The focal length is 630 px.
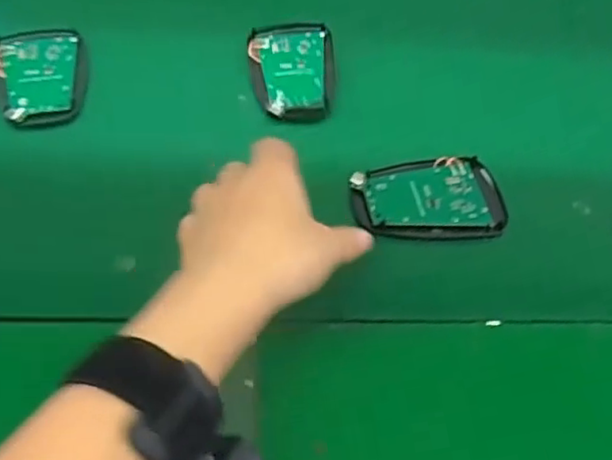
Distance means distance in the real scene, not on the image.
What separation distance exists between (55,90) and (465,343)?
12.74 inches

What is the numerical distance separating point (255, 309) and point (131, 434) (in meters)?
0.072

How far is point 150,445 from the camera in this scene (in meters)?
0.190

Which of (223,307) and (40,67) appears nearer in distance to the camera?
(223,307)

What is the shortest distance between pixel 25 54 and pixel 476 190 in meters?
0.336

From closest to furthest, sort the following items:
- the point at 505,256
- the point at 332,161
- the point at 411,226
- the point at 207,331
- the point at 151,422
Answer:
the point at 151,422
the point at 207,331
the point at 411,226
the point at 332,161
the point at 505,256

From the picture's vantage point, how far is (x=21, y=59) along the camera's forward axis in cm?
45.4

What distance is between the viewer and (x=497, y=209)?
15.94 inches

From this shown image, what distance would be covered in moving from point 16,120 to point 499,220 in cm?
32.2

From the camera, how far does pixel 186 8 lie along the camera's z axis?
100.9 centimetres

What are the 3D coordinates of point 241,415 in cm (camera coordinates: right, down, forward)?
(-3.2, 9.2, 31.2)

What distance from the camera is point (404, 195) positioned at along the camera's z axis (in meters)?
0.404

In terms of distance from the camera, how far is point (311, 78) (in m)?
0.464

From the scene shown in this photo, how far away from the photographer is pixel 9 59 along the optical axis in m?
0.452

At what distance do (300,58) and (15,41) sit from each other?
0.211 meters

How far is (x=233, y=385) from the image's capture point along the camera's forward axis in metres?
0.315

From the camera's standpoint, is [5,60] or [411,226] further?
[5,60]

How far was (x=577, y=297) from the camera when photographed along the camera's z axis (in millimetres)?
950

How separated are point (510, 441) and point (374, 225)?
0.144 m

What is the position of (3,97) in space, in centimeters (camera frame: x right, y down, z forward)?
(-21.0, -9.1, 43.5)

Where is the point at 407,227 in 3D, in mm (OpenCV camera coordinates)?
(64, -2, 391)

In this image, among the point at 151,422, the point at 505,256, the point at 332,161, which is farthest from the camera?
the point at 505,256

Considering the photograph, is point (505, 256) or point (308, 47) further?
point (505, 256)
